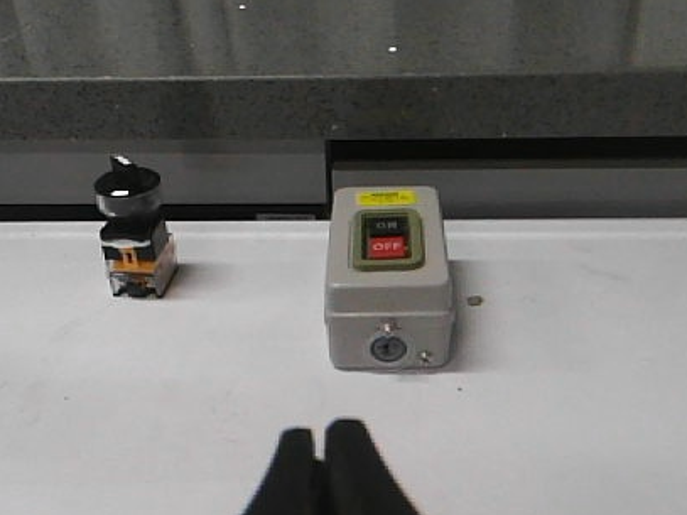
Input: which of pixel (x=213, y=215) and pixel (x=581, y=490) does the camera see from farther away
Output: Pixel (x=213, y=215).
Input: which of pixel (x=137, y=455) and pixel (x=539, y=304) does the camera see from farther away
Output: Pixel (x=539, y=304).
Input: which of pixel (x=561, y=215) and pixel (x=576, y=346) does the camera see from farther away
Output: Pixel (x=561, y=215).
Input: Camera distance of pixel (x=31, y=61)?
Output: 51.6 cm.
